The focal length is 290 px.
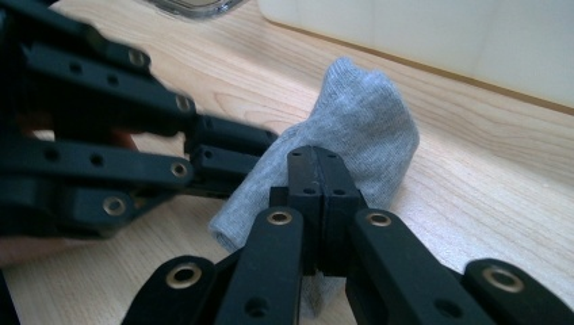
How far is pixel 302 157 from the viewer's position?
8.9 centimetres

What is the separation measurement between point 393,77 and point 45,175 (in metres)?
0.16

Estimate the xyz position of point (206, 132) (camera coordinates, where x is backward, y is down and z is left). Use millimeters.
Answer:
(-108, -12, 29)

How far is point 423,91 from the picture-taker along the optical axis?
0.516 feet

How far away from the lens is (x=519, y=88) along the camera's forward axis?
0.452ft

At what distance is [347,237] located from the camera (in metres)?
0.08

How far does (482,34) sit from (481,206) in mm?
77

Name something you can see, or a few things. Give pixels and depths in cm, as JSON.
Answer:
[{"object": "sock", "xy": [366, 110], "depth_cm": 8.5}]

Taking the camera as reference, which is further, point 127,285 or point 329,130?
point 127,285

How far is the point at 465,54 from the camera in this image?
14.2 cm

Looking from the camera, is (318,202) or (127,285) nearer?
(318,202)

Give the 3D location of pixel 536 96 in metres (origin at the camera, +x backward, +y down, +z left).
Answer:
(-0.135, -0.031, -0.116)

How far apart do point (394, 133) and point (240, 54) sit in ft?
0.50

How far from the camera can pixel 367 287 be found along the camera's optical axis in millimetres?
68

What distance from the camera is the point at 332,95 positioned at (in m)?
0.09

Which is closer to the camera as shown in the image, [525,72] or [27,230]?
[27,230]

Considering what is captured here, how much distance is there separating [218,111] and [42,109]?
0.10m

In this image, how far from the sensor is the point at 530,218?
109 mm
